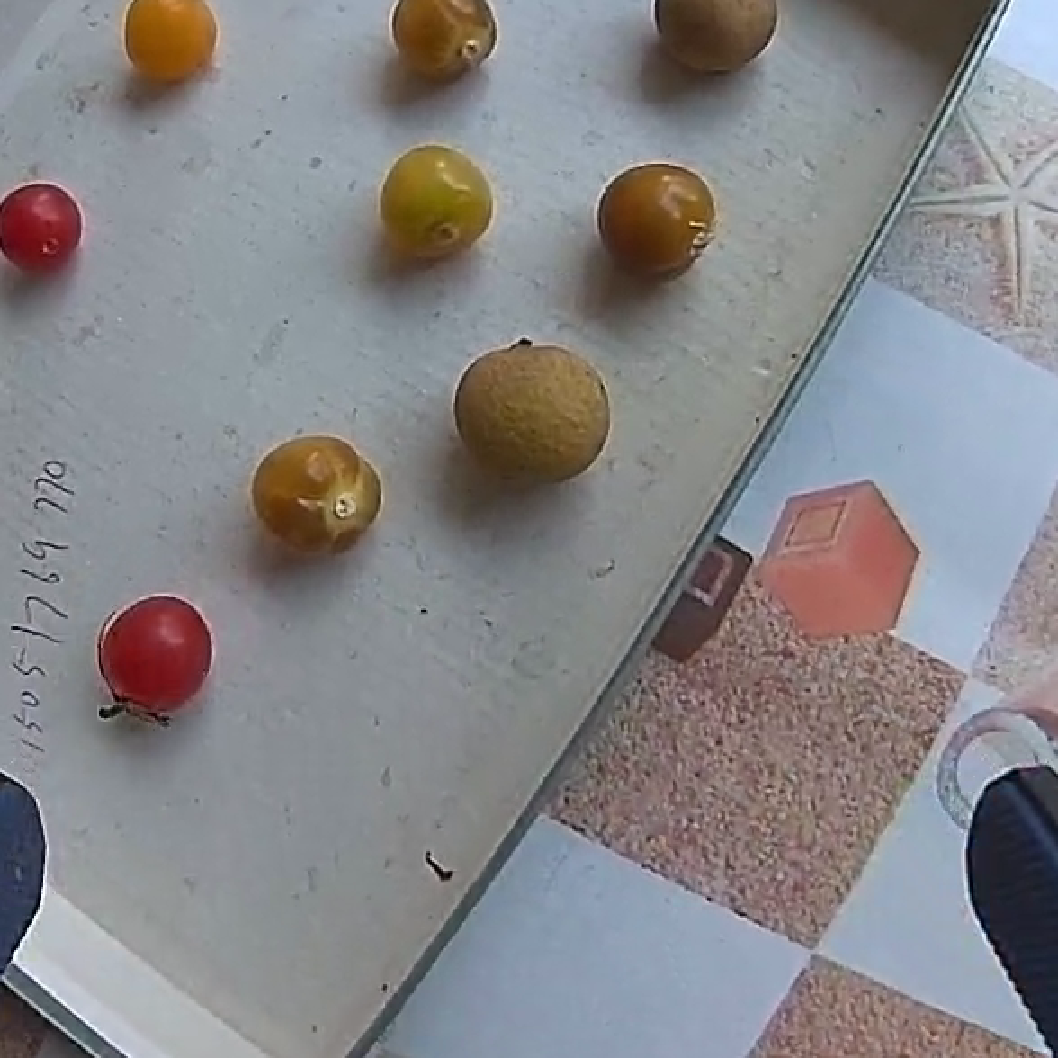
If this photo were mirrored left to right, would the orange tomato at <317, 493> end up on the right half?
yes
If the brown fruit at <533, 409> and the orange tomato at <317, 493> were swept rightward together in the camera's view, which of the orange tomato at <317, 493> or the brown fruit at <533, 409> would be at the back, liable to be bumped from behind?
the orange tomato
